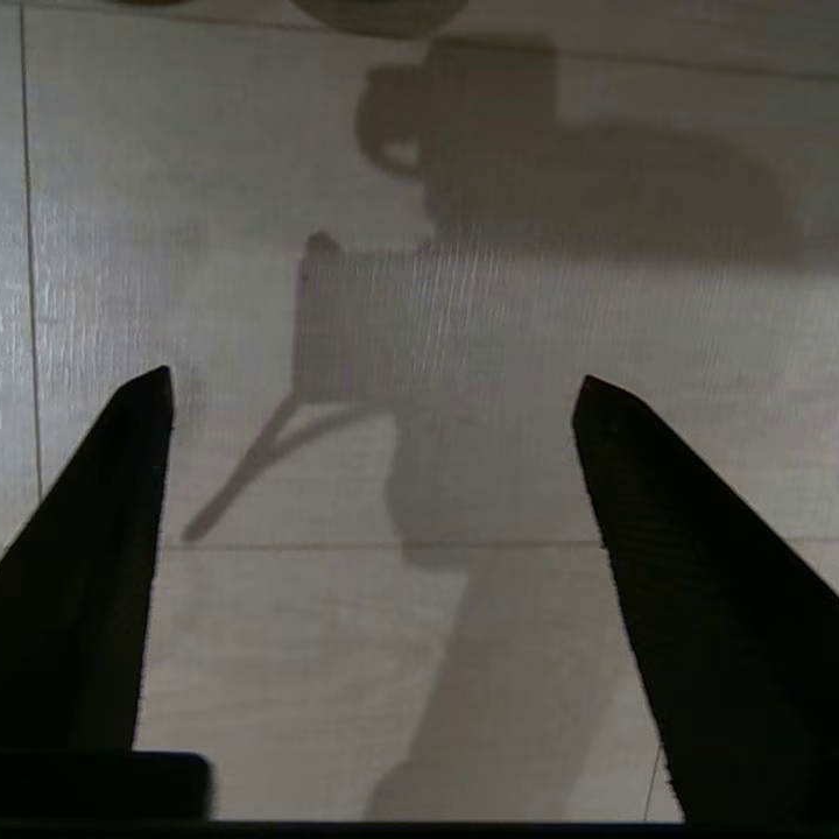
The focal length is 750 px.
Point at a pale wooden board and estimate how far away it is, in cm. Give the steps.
Position in the image: (762, 246)
Opposite edges: (545, 57), (545, 538)
Apparent size = 538 - 57 = 481 px
Real size ~ 18.7 cm
Distance from the camera = focal length * real size / apparent size = 750 * 18.7 / 481 = 29.2 cm
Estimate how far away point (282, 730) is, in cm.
32.5
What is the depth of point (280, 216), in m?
0.267
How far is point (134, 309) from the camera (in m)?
0.270
